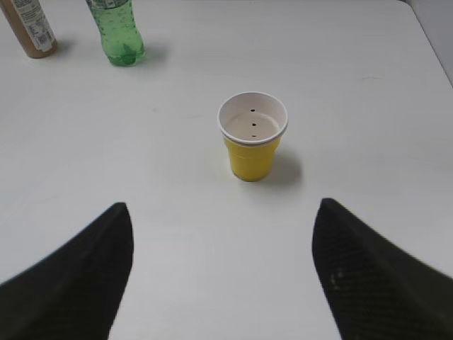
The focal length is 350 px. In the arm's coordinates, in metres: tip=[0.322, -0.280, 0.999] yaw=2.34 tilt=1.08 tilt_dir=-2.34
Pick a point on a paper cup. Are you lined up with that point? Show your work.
Paper cup: pixel (252, 135)
Where the gripper would land if lowered straight down: below the image
Offset right in the image ≈ 0.022 m
Offset up in the image ≈ 0.197 m
Image right, in the arm's axes = (cos(yaw), sin(yaw)) = (cos(2.34), sin(2.34)) = (-0.696, 0.718)
Image up, in the arm's axes = (-sin(yaw), cos(yaw)) = (-0.718, -0.696)
Move = offset right * image right + offset up * image up = 0.022 * (-0.696, 0.718) + 0.197 * (-0.718, -0.696) = (-0.157, -0.121) m
Target = tip + move = (0.322, -0.280) + (-0.157, -0.121) = (0.165, -0.401) m
Distance to move = sqrt((-0.157)^2 + (-0.121)^2) = 0.198 m
Lined up (within 0.02 m)? 0.198 >= 0.02, so no
